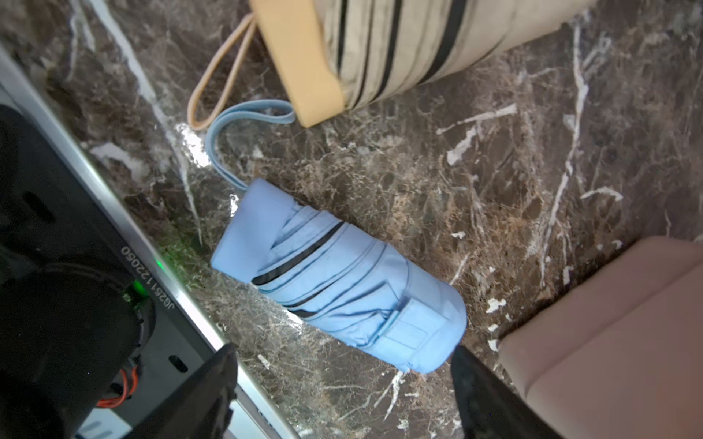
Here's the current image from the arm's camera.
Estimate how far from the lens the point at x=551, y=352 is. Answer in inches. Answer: Roughly 7.4 inches.
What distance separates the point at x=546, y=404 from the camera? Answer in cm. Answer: About 17.2 centimetres.
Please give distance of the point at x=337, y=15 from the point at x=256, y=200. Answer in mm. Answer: Somewhere around 80 millimetres.
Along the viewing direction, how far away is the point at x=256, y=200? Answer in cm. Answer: 11.8 centimetres, roughly.
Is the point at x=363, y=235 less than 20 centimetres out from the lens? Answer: yes
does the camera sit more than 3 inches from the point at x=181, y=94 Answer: yes
